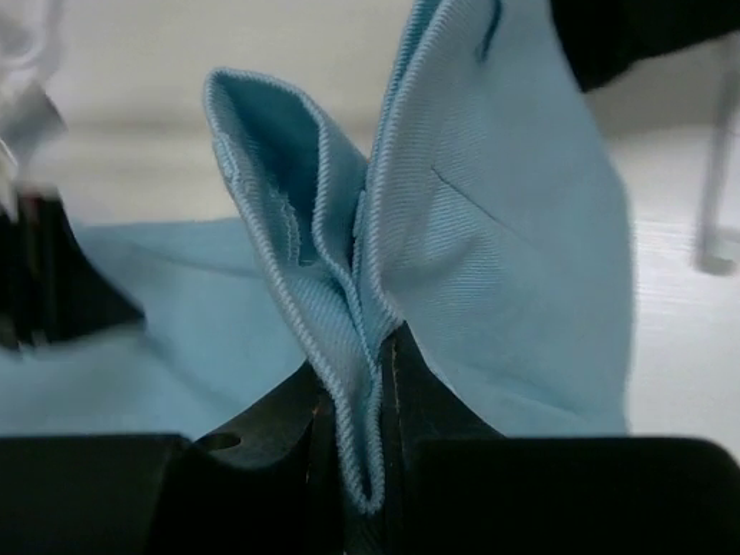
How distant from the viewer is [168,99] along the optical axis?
1.848 feet

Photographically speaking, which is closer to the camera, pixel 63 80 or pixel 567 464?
pixel 567 464

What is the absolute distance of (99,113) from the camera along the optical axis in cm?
57.9

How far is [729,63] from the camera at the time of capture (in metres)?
0.441

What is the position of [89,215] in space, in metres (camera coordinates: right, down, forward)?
(-0.271, -0.061, 0.554)

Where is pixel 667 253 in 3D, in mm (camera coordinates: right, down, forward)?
(228, -18, 421)

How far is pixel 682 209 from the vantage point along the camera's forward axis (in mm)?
426

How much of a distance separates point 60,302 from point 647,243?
41.5cm

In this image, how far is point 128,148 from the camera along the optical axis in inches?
22.08

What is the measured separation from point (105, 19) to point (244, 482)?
0.695 meters

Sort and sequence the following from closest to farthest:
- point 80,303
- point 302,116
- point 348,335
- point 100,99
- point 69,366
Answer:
point 348,335 < point 302,116 < point 80,303 < point 69,366 < point 100,99

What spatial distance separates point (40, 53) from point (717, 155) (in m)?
0.639

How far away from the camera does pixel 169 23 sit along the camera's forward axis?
1.921 feet

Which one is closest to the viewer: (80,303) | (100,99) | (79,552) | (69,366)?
(79,552)

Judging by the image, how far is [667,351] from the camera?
0.407 m

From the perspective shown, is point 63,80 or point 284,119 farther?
point 63,80

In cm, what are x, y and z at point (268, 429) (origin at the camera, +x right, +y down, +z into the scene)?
(-1.4, 2.1, 7.9)

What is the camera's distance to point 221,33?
0.567 m

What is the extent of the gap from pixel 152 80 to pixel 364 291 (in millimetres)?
536

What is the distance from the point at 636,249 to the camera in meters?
0.426

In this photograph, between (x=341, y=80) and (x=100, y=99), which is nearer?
(x=341, y=80)

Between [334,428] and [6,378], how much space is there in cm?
56.2

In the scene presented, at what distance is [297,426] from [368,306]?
1.98 inches
